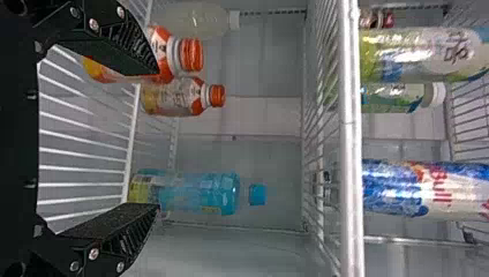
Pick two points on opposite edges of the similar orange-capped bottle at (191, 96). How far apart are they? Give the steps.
Physical size ~ 13.3 cm
Opposite edges: (141, 96), (225, 96)
Size in pixels = 225 - 141 = 84 px
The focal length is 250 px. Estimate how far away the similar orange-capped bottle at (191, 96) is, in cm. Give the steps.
Distance from the camera = focal length * physical size / size in pixels = 250 * 13.3 / 84 = 39.6 cm
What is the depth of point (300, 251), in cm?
35.0
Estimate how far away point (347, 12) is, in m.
0.197
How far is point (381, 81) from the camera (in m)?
0.262
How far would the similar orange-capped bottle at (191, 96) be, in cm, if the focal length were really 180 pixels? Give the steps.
Distance from the camera = focal length * physical size / size in pixels = 180 * 13.3 / 84 = 28.5 cm
